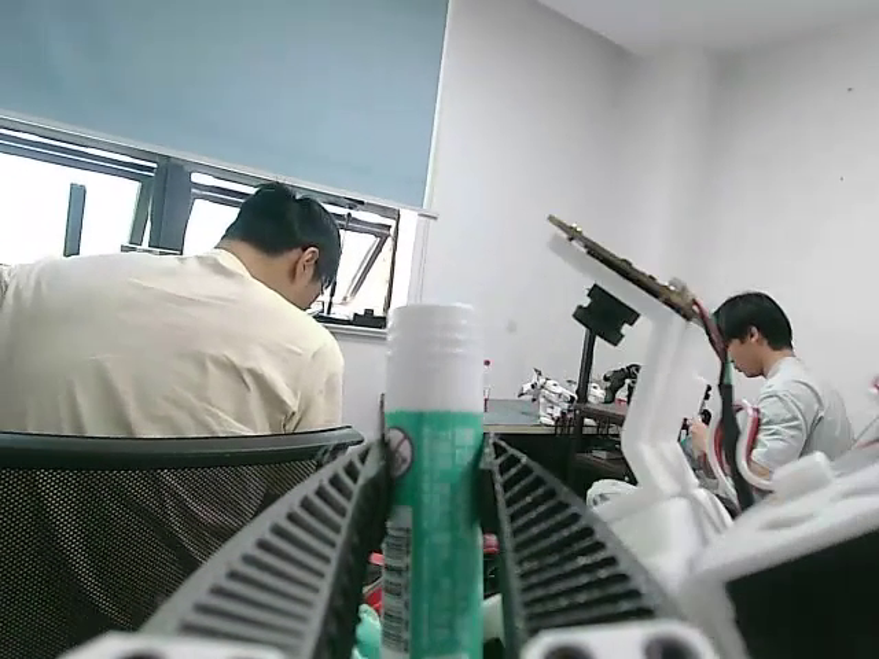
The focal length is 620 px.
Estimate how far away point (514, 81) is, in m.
3.227
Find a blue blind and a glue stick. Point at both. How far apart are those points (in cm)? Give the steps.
Blue blind: at (309, 89), depth ≈ 271.1 cm
Glue stick: at (431, 577), depth ≈ 11.7 cm
Offset across the image ≈ 123.2 cm
Depth offset = 271.1 - 11.7 = 259.4 cm
Distance = √(offset across the image² + depth offset²) = √(123.2² + 259.4²) = 287.2 cm
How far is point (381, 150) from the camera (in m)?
2.870
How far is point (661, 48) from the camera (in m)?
3.406
